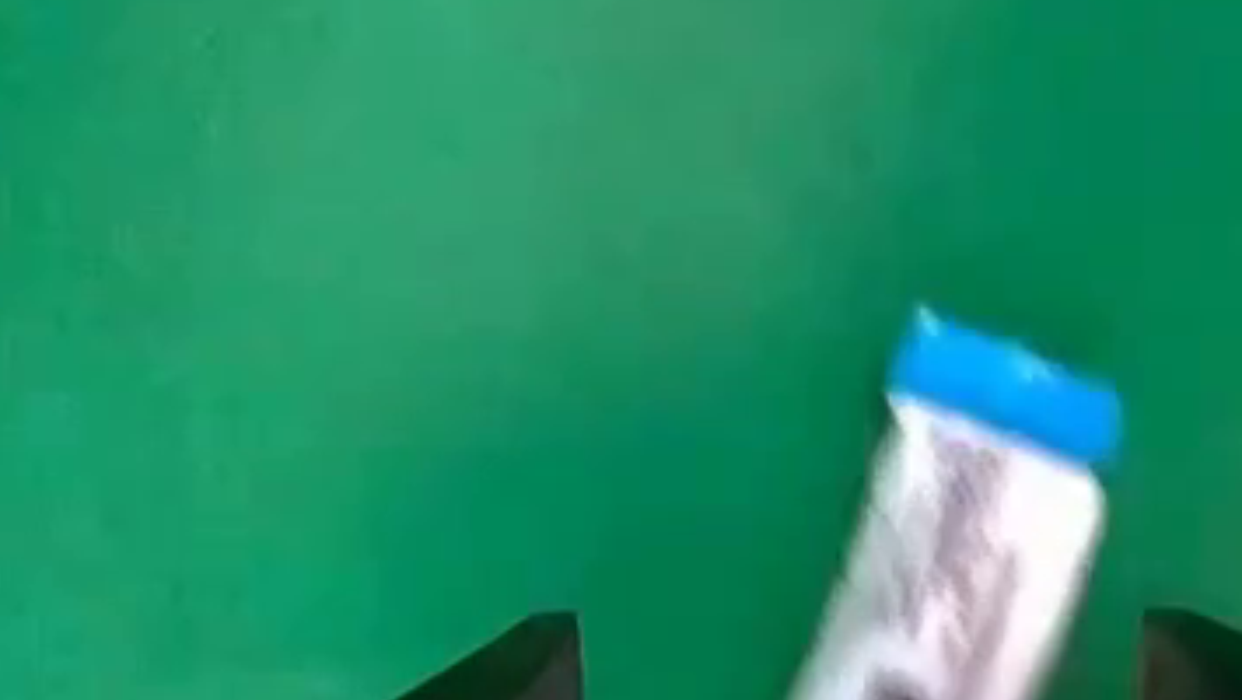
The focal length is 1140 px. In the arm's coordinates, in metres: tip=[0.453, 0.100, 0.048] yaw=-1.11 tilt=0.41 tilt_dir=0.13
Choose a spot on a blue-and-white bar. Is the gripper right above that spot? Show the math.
Blue-and-white bar: pixel (907, 666)
Going straight down, the gripper lands at: (801, 614)
Gap right in the picture ≈ 0.013 m
Gap up in the picture ≈ -0.006 m
Picture right, in the arm's axes = (cos(yaw), sin(yaw)) = (cos(-1.11), sin(-1.11)) = (0.445, -0.896)
Picture up, in the arm's axes = (-sin(yaw), cos(yaw)) = (0.896, 0.445)
Move = gap right * picture right + gap up * picture up = 0.013 * (0.445, -0.896) + (-0.006) * (0.896, 0.445) = (0.000, -0.014) m
Target = tip + move = (0.453, 0.100) + (0.000, -0.014) = (0.453, 0.086) m
Distance to move = sqrt(0.000^2 + (-0.014)^2) = 0.014 m
Lined up (within 0.02 m)? 0.014 < 0.02, so yes
